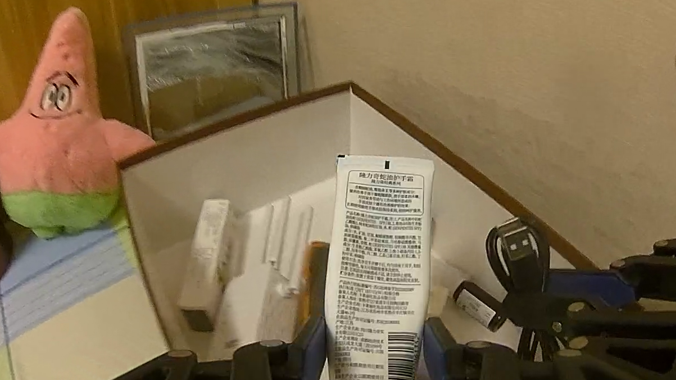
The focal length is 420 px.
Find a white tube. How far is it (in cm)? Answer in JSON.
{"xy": [380, 272], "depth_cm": 16.4}
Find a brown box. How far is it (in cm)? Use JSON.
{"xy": [254, 137], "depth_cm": 38.6}
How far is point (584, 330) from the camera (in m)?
0.14
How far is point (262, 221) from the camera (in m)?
0.43
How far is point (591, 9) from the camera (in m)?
0.24
